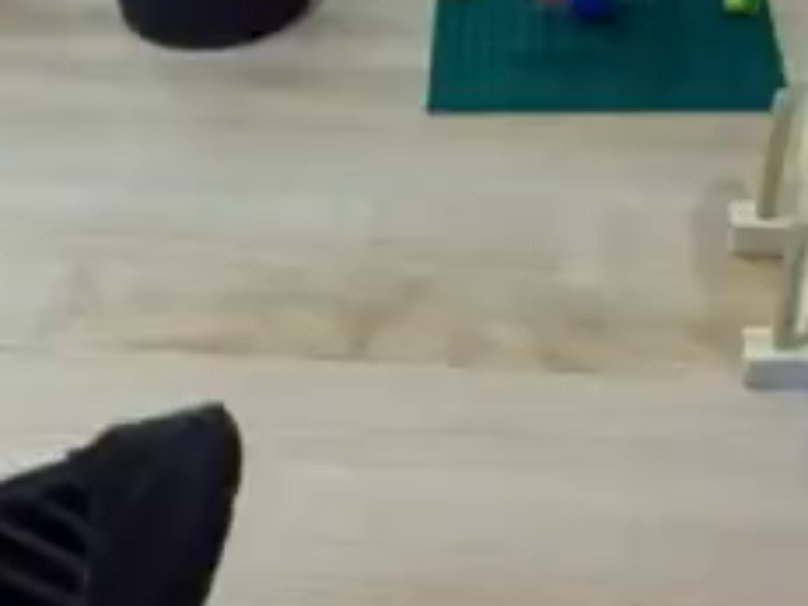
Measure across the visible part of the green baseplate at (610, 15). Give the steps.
Actual span ≈ 15.8 cm
Endpoints: (435, 15), (767, 15)
Span in the image = 767 - 435 = 332 px
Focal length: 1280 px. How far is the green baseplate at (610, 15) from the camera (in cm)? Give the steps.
Distance = focal length * actual span / span in the image = 1280 * 15.8 / 332 = 60.9 cm
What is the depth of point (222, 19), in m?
0.586
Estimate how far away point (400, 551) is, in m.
0.409
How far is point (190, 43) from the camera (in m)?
0.594
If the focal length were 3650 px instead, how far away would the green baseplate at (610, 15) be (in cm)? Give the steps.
Distance = focal length * actual span / span in the image = 3650 * 15.8 / 332 = 173.7 cm
